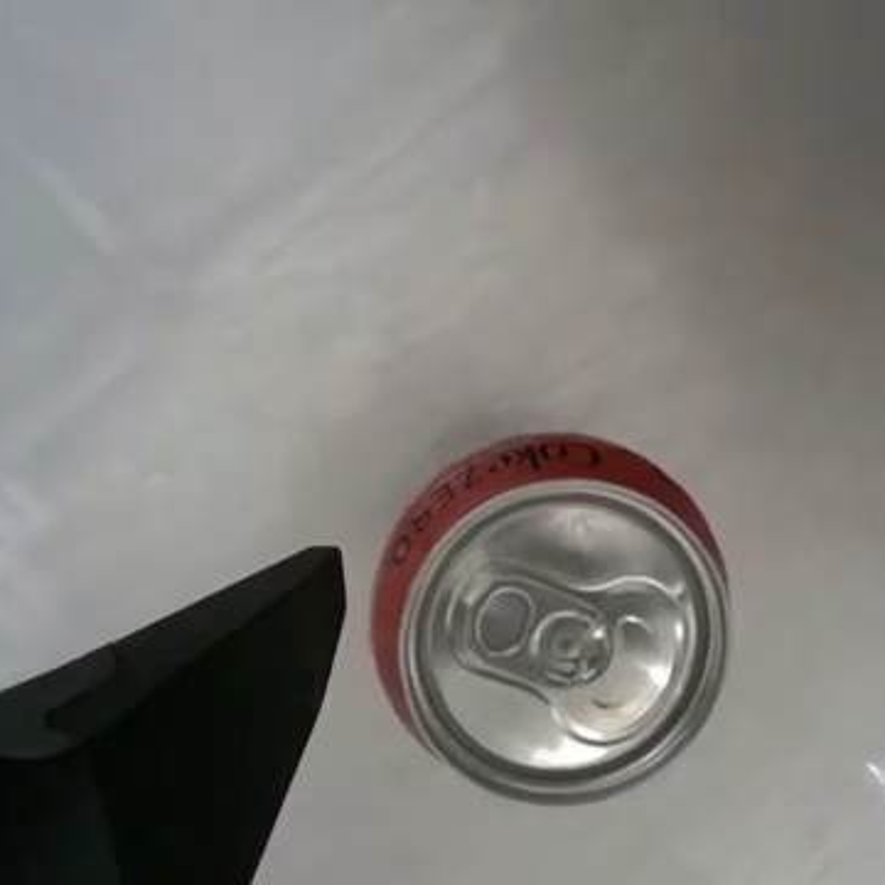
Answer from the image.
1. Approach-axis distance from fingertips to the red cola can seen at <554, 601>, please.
1.5 cm
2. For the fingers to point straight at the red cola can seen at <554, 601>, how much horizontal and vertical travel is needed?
left by 0.7 cm; down by 1.1 cm
